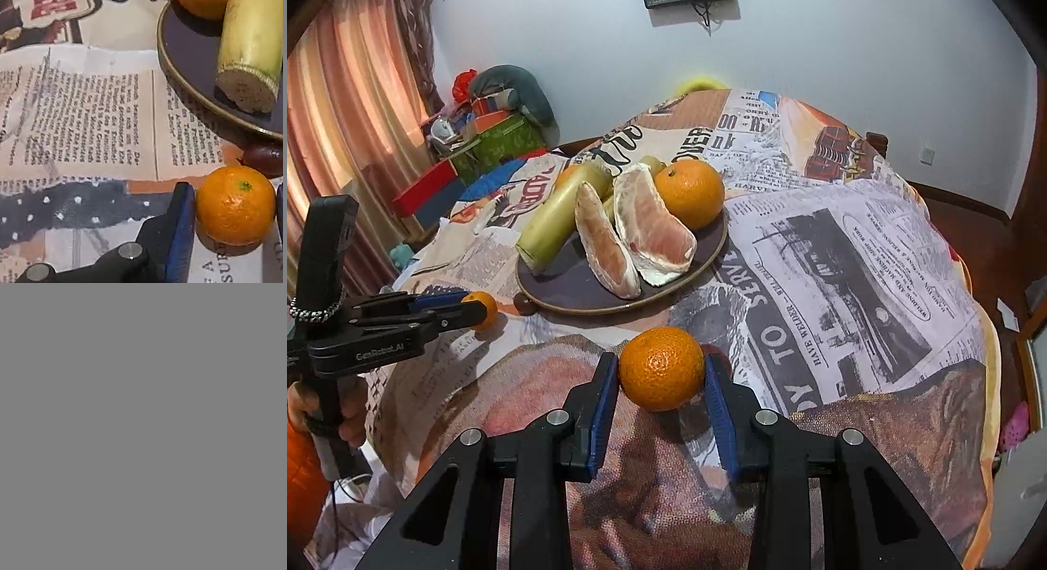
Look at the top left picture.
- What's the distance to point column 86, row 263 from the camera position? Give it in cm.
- 13.2 centimetres
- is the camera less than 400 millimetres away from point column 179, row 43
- Yes
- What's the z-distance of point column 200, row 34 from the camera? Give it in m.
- 0.207 metres
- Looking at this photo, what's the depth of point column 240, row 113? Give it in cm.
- 15.9 centimetres
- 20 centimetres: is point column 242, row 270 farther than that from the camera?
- No
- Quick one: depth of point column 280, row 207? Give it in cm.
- 10.2 centimetres
